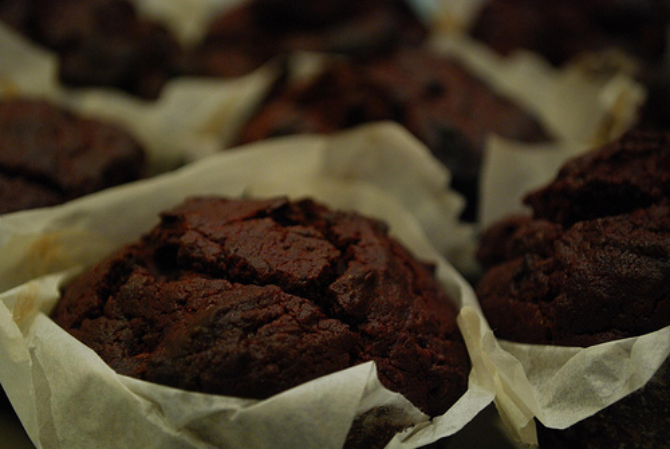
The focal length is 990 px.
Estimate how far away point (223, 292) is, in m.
0.175
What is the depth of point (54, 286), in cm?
19.5
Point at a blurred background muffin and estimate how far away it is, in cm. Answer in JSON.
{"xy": [401, 102], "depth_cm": 25.1}
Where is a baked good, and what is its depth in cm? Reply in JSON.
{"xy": [270, 302], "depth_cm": 17.2}
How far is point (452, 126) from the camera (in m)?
0.245
